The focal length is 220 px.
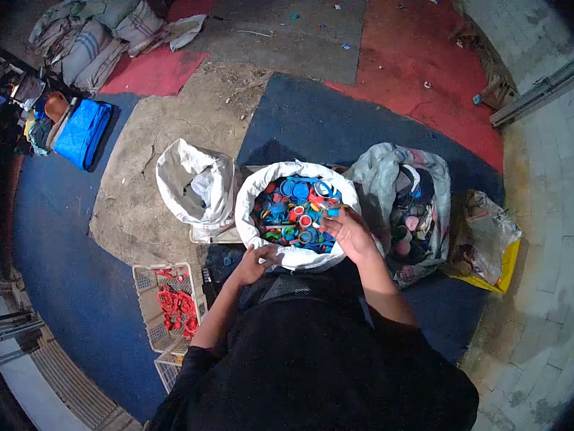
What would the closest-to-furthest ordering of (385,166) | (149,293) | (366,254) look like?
(366,254), (385,166), (149,293)

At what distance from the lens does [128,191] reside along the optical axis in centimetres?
145.3

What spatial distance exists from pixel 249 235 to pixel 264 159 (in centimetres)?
91.4

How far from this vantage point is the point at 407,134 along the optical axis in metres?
1.477

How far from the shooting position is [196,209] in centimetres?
76.5

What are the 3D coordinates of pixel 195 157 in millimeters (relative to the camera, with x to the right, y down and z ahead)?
(-334, -212, 738)

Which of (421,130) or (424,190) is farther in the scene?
(421,130)

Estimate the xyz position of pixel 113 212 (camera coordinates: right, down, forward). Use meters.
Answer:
(-1.485, -0.028, 1.456)

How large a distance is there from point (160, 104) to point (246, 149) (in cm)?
92.7

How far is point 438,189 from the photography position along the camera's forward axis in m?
0.749

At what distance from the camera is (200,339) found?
0.395m

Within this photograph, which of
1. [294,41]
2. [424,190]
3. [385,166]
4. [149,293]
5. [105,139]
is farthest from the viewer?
[294,41]

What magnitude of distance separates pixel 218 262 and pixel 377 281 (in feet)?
4.031

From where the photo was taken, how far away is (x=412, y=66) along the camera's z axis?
1563 mm

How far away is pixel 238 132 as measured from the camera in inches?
57.28

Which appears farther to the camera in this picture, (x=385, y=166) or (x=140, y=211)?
(x=140, y=211)

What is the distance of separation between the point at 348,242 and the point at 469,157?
122.9 cm

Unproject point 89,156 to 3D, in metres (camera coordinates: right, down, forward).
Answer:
(-1.814, -0.542, 1.352)

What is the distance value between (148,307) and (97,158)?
1.527 metres

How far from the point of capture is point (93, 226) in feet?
4.788

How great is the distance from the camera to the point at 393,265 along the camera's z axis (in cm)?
71.3

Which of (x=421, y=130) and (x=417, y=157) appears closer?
(x=417, y=157)

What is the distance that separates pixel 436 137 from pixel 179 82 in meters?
2.219
